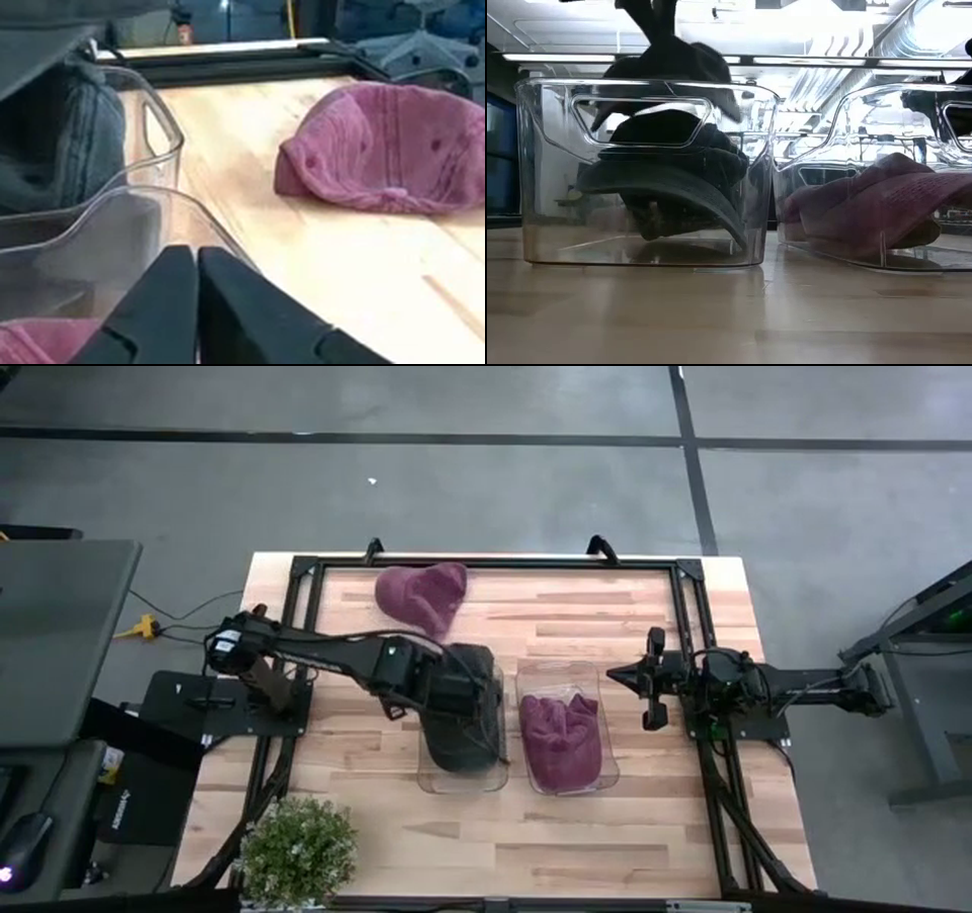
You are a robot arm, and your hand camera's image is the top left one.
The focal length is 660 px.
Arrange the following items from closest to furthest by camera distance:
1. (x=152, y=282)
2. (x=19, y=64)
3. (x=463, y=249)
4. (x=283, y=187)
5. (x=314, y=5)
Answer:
1. (x=152, y=282)
2. (x=19, y=64)
3. (x=463, y=249)
4. (x=283, y=187)
5. (x=314, y=5)

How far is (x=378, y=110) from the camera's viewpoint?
1.824ft

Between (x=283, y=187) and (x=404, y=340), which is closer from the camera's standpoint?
(x=404, y=340)

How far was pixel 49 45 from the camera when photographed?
11.62 inches

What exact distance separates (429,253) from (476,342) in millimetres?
88

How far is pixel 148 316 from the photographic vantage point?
0.252 feet

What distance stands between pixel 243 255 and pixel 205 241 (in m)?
0.03

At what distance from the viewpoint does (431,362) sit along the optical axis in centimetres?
35.6

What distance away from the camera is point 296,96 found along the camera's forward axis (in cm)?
74.0

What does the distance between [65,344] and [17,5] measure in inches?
6.15

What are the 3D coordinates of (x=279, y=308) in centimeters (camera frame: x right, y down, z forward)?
(0.4, 1.5, 8.2)

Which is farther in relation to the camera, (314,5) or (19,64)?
(314,5)

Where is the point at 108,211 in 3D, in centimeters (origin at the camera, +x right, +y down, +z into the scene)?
(-6.4, 1.4, 30.7)

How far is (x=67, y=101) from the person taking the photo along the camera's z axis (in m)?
0.32

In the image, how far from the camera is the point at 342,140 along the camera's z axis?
20.54 inches

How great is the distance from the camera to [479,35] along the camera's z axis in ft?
12.51

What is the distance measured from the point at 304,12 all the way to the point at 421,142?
7.998 feet

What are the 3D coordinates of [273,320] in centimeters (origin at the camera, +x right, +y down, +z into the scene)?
(0.3, 1.6, 7.9)

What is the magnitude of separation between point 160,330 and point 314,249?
0.38 m

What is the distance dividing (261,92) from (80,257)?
47.3cm

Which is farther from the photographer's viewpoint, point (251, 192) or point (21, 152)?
point (251, 192)

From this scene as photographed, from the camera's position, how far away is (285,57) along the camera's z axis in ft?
2.75

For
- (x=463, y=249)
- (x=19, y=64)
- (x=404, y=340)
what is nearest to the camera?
(x=19, y=64)
